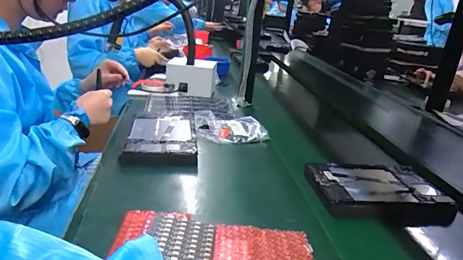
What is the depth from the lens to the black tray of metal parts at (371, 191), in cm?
66.6
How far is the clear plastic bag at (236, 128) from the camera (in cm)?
88.2
